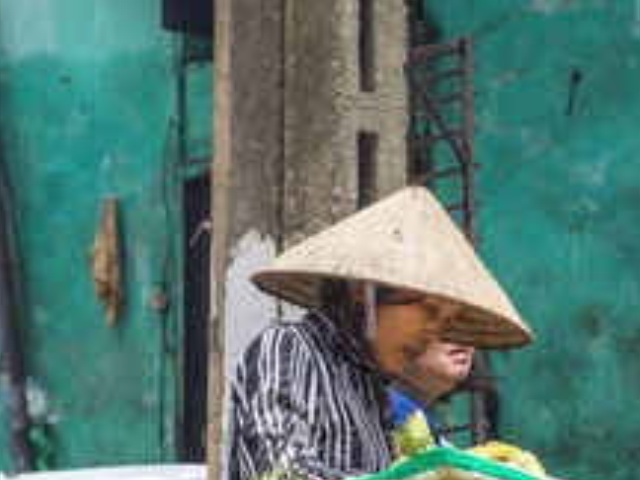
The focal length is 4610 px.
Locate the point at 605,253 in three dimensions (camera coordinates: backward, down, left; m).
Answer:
(-18.28, 0.05, -1.14)

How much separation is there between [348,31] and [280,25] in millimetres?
225

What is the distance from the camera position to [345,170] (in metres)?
11.9

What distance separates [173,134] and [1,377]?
8.74 feet

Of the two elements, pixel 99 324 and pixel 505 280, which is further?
pixel 99 324

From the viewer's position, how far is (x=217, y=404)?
12.5 m

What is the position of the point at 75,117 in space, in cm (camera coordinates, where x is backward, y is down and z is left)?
(-2452, -65, 130)

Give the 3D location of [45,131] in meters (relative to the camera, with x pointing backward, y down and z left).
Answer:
(-25.04, -0.59, 1.49)

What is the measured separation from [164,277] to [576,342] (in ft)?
15.8

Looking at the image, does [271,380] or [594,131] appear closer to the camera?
[271,380]

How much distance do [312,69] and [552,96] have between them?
6.92 metres

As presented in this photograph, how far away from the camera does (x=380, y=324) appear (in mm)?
9534

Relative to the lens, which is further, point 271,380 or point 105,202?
point 105,202

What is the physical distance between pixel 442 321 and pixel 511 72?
9.57m

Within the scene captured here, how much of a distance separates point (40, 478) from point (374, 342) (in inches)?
226

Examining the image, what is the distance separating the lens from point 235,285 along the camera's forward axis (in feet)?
39.7

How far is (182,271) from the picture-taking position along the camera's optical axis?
22.7 m

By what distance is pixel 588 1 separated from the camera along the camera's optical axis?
731 inches

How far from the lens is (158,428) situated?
23001 millimetres

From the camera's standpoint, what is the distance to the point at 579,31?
18.6 m

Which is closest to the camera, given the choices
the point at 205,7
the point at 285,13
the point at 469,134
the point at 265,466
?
the point at 265,466

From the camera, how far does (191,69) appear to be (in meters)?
22.8

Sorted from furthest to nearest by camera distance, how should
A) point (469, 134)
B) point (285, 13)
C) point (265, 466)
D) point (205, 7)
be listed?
point (205, 7), point (469, 134), point (285, 13), point (265, 466)
